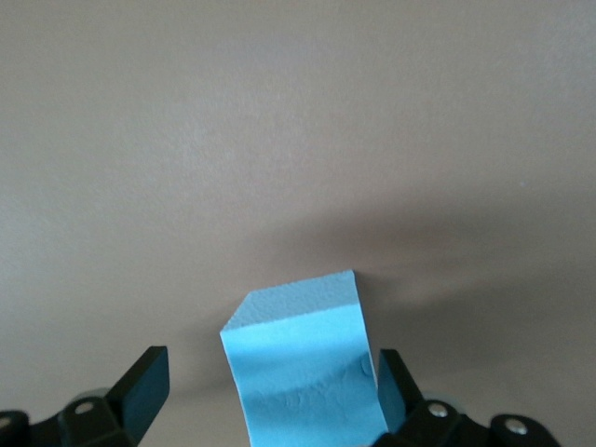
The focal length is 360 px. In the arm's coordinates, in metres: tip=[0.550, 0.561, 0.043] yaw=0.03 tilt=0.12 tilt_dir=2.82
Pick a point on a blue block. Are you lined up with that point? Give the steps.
Blue block: pixel (294, 339)
Going straight down, the gripper lands at: (276, 356)
Offset right in the image ≈ 0.010 m
Offset up in the image ≈ 0.014 m
Image right, in the arm's axes = (cos(yaw), sin(yaw)) = (cos(0.03), sin(0.03)) = (1.000, 0.030)
Image up, in the arm's axes = (-sin(yaw), cos(yaw)) = (-0.030, 1.000)
Move = offset right * image right + offset up * image up = 0.010 * (1.000, 0.030) + 0.014 * (-0.030, 1.000) = (0.010, 0.014) m
New position = tip + move = (0.550, 0.561) + (0.010, 0.014) = (0.560, 0.575) m
Distance to move = sqrt(0.010^2 + 0.014^2) = 0.017 m
Lined up (within 0.02 m)? 0.017 < 0.02, so yes
